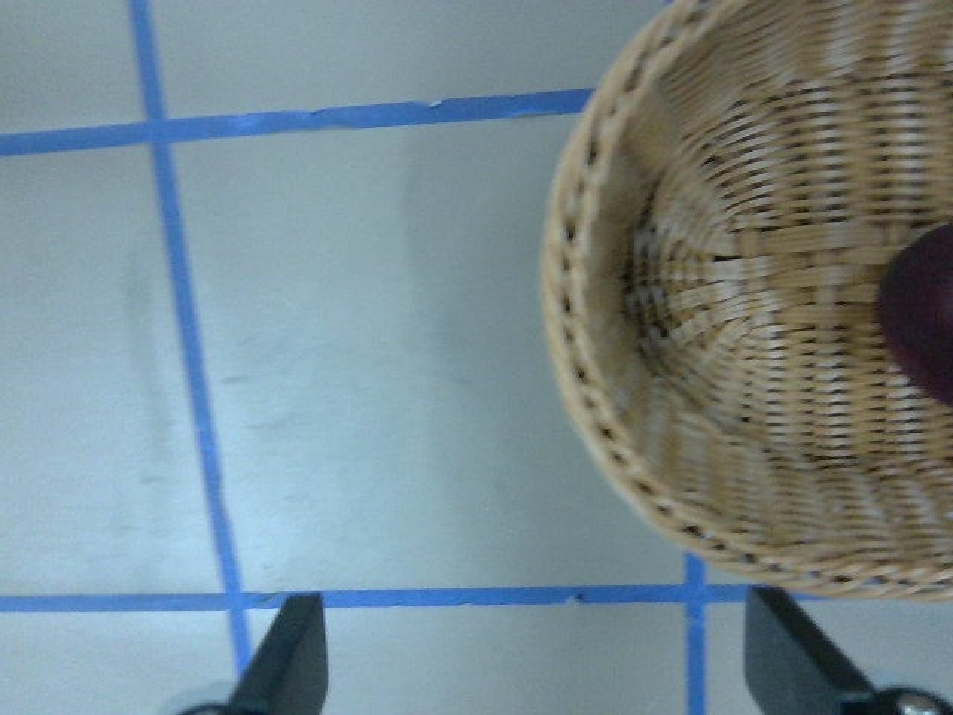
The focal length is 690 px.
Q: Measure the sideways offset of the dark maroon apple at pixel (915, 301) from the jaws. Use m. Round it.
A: right by 0.16 m
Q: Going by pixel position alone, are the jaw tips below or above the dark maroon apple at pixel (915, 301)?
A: below
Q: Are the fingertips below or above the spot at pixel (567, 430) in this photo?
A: below
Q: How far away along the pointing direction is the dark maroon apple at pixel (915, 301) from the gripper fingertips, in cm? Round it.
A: approximately 12 cm
